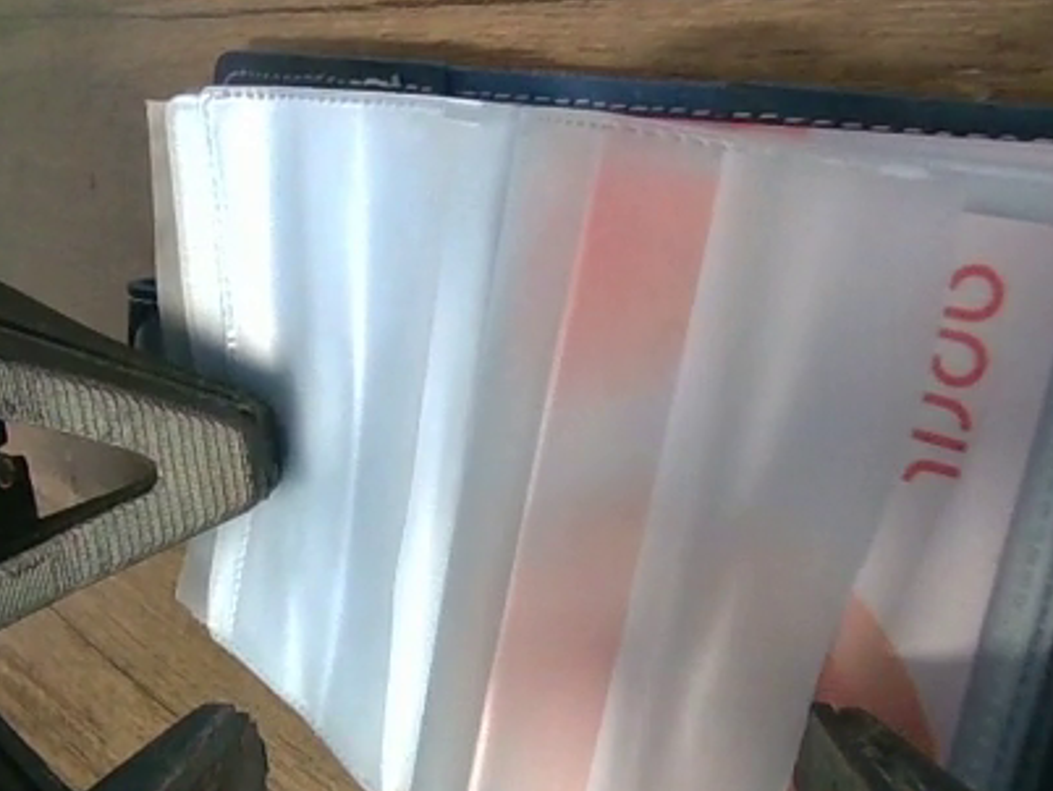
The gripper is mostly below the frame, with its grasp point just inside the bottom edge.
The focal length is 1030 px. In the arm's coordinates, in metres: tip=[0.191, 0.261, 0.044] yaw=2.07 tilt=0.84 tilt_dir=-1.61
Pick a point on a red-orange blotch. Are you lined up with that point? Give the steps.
Red-orange blotch: pixel (878, 679)
Spot straight below the gripper: (635, 726)
Gap right in the picture ≈ 0.024 m
Gap up in the picture ≈ 0.009 m
Picture right, in the arm's axes = (cos(yaw), sin(yaw)) = (cos(2.07), sin(2.07)) = (-0.479, 0.878)
Picture up, in the arm's axes = (-sin(yaw), cos(yaw)) = (-0.878, -0.479)
Move = gap right × picture right + gap up × picture up = 0.024 × (-0.479, 0.878) + 0.009 × (-0.878, -0.479) = (-0.019, 0.017) m
New position = tip + move = (0.191, 0.261) + (-0.019, 0.017) = (0.172, 0.278) m
Length of the move = √((-0.019)² + 0.017²) = 0.025 m
Lined up (within 0.02 m)? 0.025 ≥ 0.02, so no
